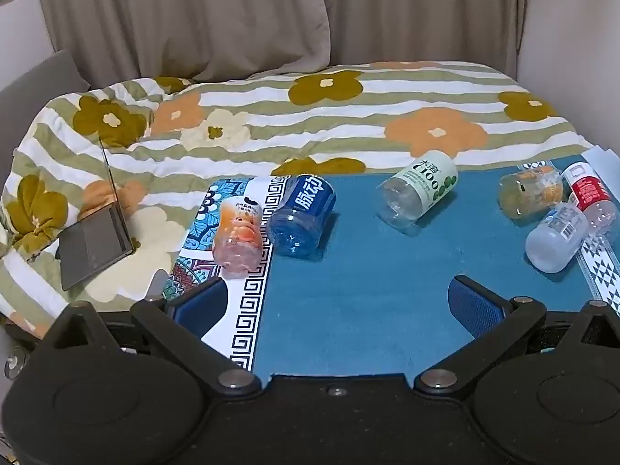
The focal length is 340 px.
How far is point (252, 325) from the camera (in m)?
0.35
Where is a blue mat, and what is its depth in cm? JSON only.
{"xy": [368, 296], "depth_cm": 36.7}
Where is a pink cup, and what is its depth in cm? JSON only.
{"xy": [237, 236], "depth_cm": 37.2}
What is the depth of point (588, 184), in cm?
38.2
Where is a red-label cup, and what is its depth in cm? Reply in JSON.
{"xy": [591, 198], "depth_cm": 36.6}
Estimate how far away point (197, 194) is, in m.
0.84
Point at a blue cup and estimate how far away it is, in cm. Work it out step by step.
Location: (302, 217)
Opposite edges: (285, 256), (314, 175)
Size in pixels = √((314 - 285)² + (256 - 175)²) = 86 px
Physical size ≈ 10.6 cm
Depth = focal length × physical size / size in pixels = 340 × 10.6 / 86 = 41.9 cm
